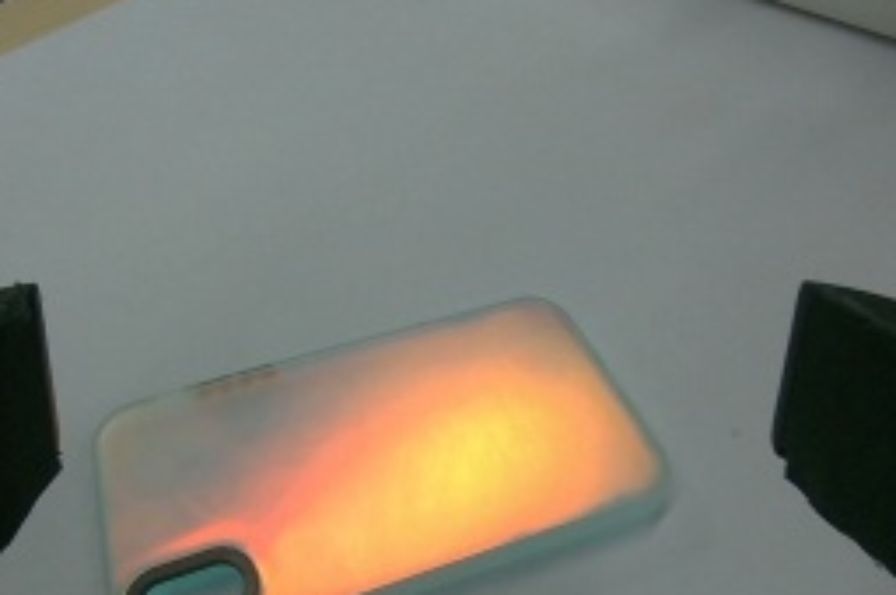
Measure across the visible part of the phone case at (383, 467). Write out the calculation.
Physical span ~ 14.9 cm
Endpoints: (109, 553), (617, 394)
Apparent span = sqrt((617 - 109)**2 + (553 - 394)**2) = 532 px
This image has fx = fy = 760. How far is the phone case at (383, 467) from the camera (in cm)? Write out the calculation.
Depth = focal length * physical span / apparent span = 760 * 14.9 / 532 = 21.3 cm
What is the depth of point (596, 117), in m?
0.32
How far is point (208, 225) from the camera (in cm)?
28.4
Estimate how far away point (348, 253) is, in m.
0.27
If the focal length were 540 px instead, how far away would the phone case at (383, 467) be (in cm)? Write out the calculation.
Depth = focal length * physical span / apparent span = 540 * 14.9 / 532 = 15.1 cm
